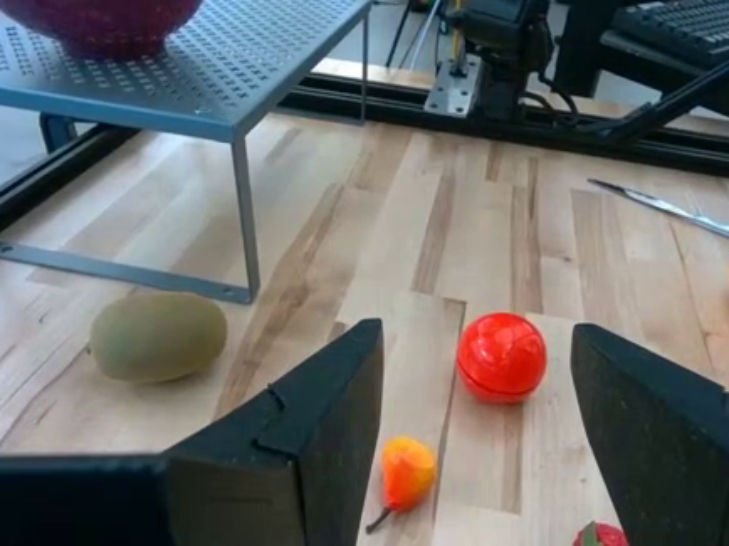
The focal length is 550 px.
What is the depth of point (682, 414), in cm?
6.9
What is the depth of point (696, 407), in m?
0.070
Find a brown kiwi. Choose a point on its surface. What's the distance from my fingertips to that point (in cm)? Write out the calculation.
Where the fingertips would meet: pixel (480, 343), depth ~ 11.0 cm
Brown kiwi: pixel (158, 336), depth ~ 29.5 cm
Forward = object depth - fingertip depth = 29.5 - 11.0 = 18.5 cm
Right of the fingertips ~ -15.8 cm
Down from the fingertips ~ 2.9 cm
Total distance = sqrt(forward**2 + right**2 + down**2) = sqrt(18.5**2 + (-15.8)**2 + 2.9**2) = 24.5 cm
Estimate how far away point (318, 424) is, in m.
0.065
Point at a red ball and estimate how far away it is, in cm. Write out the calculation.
Position in the image: (501, 355)
Opposite edges: (457, 357), (546, 357)
Size in the image = 546 - 457 = 89 px
Physical size ~ 5.2 cm
Depth = focal length * physical size / size in the image = 550 * 5.2 / 89 = 32.1 cm
